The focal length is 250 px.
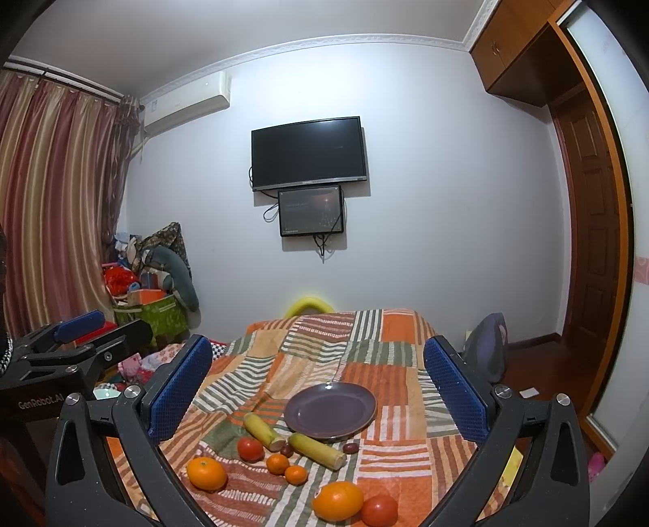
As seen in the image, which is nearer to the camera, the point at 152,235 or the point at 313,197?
the point at 313,197

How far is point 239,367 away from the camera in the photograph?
0.690 m

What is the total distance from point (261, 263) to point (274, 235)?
207mm

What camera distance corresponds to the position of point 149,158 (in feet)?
5.600

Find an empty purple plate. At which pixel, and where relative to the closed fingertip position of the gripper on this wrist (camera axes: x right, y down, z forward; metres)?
(329,412), offset (0.026, 0.268, 0.342)

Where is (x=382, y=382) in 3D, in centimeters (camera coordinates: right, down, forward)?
(16.6, 28.9, 57.5)

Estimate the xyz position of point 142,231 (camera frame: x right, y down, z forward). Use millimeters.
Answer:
(-1524, -328, 1790)

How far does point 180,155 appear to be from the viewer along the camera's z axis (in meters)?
1.656

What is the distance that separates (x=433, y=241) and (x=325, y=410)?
1329 mm

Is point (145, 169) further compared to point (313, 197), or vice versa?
point (145, 169)

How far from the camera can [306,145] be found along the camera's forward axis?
144.2 cm

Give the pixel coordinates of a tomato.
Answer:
(379, 511)

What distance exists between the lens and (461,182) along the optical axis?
4.578 ft

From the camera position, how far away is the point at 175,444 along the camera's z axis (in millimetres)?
337

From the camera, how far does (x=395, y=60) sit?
4.320 feet

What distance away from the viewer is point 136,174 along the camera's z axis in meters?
1.745

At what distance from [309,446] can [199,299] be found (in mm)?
1698

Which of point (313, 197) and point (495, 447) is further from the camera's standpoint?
point (313, 197)

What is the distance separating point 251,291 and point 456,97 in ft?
6.804
